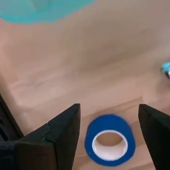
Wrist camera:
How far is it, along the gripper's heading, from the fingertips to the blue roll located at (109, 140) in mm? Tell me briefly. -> About 79 mm along the axis.
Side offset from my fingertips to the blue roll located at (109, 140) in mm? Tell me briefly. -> It's 10 mm to the right.
